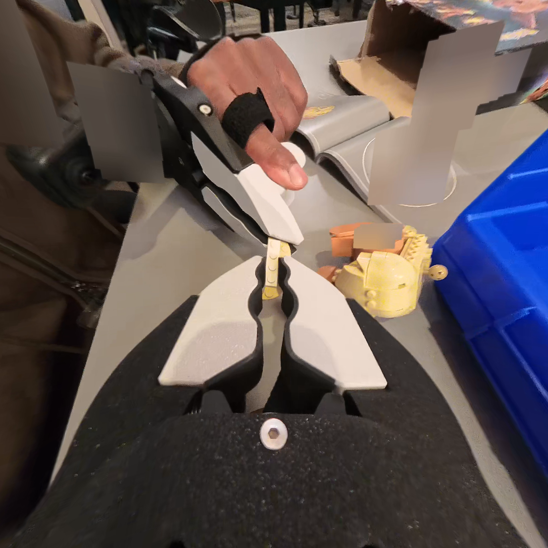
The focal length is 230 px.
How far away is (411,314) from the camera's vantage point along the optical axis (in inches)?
7.61

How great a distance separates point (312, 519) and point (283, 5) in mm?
1999

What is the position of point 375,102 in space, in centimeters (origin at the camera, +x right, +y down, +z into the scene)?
(13.6, -23.0, 30.9)

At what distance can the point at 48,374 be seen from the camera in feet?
0.608

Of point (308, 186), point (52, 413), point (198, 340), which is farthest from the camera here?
point (308, 186)

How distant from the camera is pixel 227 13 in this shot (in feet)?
9.350

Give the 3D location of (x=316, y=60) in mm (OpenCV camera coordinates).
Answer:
(85, -431, 465)

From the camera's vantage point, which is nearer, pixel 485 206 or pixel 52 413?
pixel 485 206

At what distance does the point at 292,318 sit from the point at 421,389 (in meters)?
0.043

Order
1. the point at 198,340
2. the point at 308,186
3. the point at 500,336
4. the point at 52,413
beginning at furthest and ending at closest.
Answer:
the point at 308,186 > the point at 52,413 > the point at 500,336 > the point at 198,340

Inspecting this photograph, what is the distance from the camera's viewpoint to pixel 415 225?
237 millimetres

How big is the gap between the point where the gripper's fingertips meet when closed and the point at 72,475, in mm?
117

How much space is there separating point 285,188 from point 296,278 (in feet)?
0.222

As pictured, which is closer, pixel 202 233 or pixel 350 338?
pixel 350 338

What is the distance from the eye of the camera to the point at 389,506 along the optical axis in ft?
0.134

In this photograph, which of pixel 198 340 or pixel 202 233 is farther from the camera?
pixel 202 233

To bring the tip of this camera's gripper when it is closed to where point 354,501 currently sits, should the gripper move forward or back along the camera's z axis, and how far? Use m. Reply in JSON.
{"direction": "back", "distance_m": 0.103}

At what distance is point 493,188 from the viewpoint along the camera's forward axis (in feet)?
0.420

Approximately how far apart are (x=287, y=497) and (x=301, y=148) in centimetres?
35.6

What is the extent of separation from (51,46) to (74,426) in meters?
0.354

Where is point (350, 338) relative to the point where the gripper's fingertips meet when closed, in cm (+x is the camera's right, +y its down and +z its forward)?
(2.6, 3.0, -6.6)

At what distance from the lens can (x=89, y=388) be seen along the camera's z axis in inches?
7.14

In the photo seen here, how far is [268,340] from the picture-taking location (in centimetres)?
19.1

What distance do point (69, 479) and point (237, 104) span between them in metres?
0.165

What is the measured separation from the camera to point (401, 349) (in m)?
0.075

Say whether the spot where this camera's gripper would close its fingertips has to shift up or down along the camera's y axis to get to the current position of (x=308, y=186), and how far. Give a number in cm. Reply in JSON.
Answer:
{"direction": "up", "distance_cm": 9.8}

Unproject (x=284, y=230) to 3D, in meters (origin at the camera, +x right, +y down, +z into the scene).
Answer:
(0.007, -0.027, 0.144)
